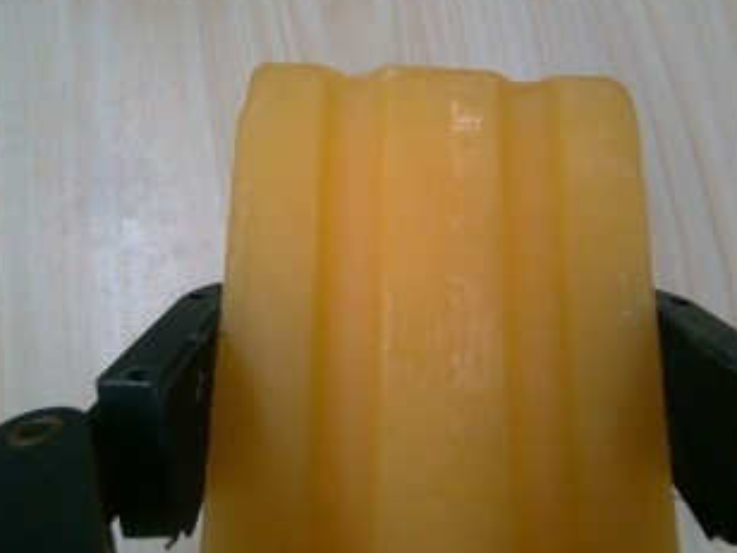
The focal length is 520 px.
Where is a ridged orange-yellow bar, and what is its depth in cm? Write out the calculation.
Position in the image: (439, 400)
Edge pixels: (223, 312), (654, 312)
Span in pixels = 654 - 223 = 431 px
Physical span ≈ 6.5 cm
Distance = focal length × physical span / span in pixels = 520 × 6.5 / 431 = 7.8 cm
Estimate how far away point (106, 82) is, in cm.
19.8
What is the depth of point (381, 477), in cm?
7.2
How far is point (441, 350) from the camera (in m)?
0.075
